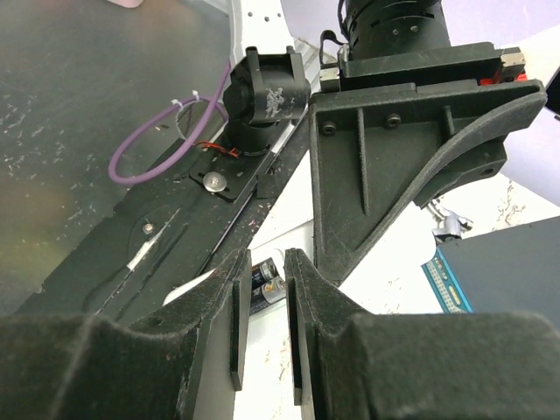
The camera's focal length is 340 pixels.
Q: Going by depth from the camera, is point (240, 213) the nearer one relative to point (175, 46)? Reply YES or NO.
A: YES.
Q: What distance is point (115, 309) from the camera at? Tell me briefly.
A: 343 millimeters, roughly.
Q: Need the closer of point (328, 290) and point (276, 110) to the camera. Answer in a sentence.
A: It looks like point (328, 290) is nearer.
Q: How far is point (264, 346) from where the picture was taken? Answer in a sentence.
A: I'd estimate 366 millimeters.
Q: Give the depth of point (110, 188) relative to the camera. Answer in a sentence.
A: The camera is 402 millimeters from point (110, 188).
Q: how far is point (276, 110) from point (175, 46) in real life
Tell me briefly.
A: roughly 286 millimeters
